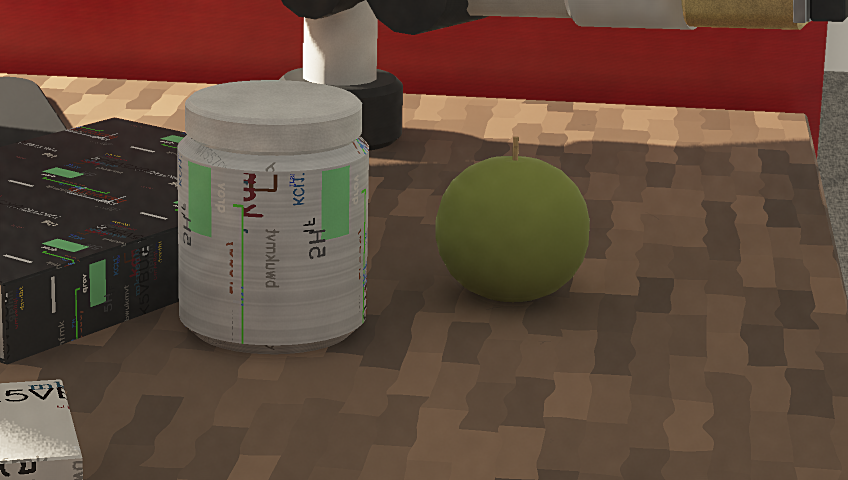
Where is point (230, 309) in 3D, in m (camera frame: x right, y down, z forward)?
(-0.077, 0.028, 0.870)

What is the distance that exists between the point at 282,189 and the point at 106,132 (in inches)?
10.00

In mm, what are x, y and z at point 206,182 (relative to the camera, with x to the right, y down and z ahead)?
(-86, -23, 861)

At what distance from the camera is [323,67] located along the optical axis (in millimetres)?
1187

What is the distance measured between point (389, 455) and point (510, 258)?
16.1 centimetres

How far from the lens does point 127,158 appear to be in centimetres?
103.6

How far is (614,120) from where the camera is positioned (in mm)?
1275

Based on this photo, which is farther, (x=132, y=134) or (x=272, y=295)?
(x=132, y=134)

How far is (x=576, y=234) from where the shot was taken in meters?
0.928

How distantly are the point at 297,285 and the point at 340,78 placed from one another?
13.33 inches

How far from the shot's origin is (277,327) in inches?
34.22

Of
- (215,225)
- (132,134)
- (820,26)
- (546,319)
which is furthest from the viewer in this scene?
(820,26)

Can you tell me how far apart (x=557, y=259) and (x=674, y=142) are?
1.058 ft

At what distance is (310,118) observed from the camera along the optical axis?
853 millimetres

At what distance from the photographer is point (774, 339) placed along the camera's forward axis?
0.911m

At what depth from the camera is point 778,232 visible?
1.062 meters

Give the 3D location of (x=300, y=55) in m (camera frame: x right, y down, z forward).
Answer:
(-0.077, -0.115, 1.360)

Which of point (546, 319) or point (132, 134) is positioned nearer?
point (546, 319)

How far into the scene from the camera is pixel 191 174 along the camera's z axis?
86.7 cm

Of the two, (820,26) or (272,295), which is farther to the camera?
(820,26)

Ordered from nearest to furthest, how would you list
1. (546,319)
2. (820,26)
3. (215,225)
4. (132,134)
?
1. (215,225)
2. (546,319)
3. (132,134)
4. (820,26)

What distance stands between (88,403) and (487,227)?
0.632 feet

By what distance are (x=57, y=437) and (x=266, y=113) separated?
19.0 centimetres
